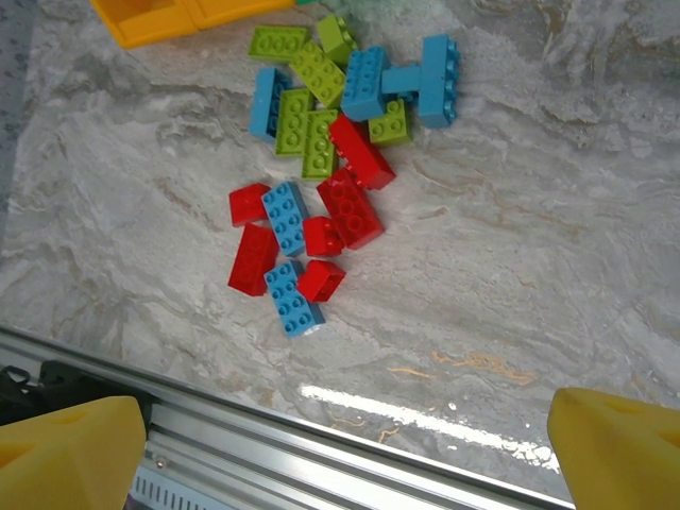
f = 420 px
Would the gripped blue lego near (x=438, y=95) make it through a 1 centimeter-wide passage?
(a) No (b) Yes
a
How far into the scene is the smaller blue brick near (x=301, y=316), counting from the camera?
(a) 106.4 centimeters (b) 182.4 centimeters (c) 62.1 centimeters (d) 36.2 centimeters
d
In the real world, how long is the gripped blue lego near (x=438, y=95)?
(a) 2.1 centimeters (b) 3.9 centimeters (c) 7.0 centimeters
c
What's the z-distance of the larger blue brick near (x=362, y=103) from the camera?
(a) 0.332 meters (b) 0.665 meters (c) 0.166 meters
a
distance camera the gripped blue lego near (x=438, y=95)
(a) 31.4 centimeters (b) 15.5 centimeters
a
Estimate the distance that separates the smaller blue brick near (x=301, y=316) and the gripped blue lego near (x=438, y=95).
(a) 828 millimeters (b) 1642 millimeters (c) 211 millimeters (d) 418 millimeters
c
